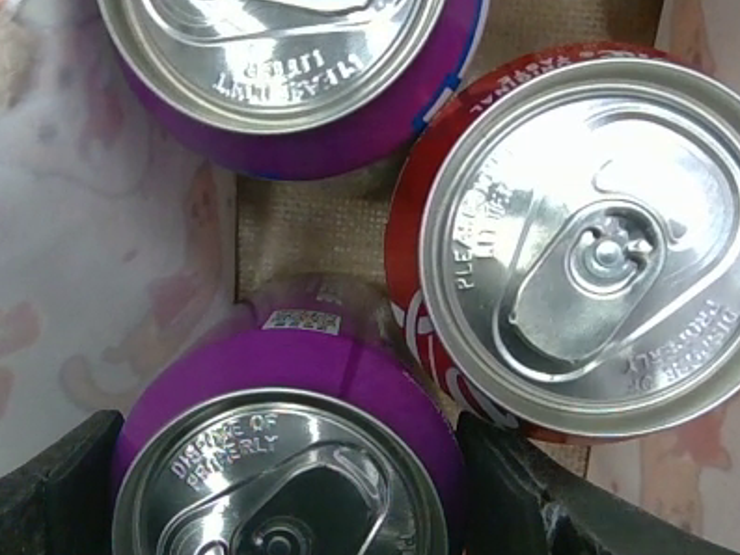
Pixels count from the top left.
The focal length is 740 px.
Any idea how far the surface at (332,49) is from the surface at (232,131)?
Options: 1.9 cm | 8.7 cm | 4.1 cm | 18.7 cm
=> 1.9 cm
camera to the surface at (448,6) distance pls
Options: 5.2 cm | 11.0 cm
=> 11.0 cm
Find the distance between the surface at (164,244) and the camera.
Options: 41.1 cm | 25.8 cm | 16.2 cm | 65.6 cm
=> 16.2 cm
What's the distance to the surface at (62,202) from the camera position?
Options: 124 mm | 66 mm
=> 124 mm
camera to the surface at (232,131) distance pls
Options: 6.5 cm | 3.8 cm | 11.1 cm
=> 11.1 cm
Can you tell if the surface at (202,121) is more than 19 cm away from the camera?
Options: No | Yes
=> No
